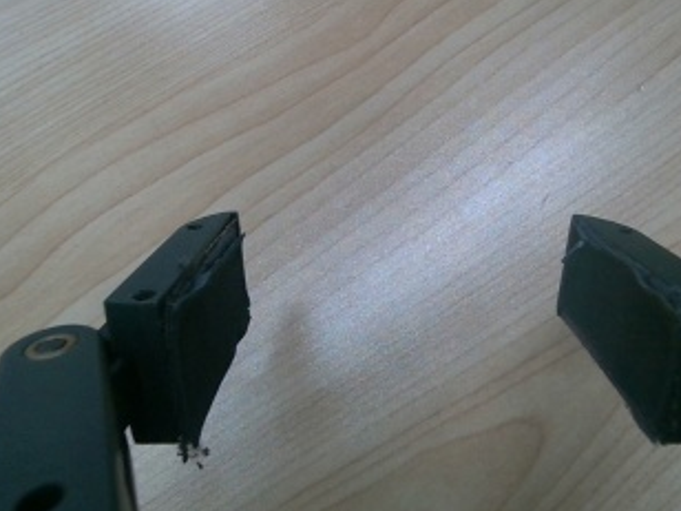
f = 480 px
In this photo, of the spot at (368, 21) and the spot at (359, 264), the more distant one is the spot at (368, 21).
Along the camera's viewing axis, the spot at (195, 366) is 80 mm out.
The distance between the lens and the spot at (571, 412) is 109 mm.
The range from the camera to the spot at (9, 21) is 176 mm.
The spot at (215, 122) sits 151 mm from the camera.
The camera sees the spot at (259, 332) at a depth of 125 mm.
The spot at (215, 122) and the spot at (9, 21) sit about 93 mm from each other.
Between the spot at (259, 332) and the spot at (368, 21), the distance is 108 mm.
